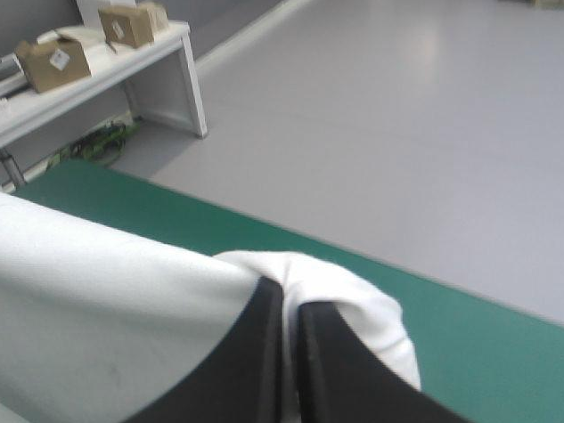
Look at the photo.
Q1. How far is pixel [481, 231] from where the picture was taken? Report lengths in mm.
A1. 1472 millimeters

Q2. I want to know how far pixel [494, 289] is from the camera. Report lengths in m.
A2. 1.277 meters

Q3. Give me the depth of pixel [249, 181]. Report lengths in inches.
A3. 73.3 inches

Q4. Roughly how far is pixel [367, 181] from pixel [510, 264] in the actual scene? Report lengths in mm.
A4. 609 millimeters

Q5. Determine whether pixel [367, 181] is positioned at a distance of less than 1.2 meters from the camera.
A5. nope

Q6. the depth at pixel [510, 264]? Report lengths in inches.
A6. 52.9 inches

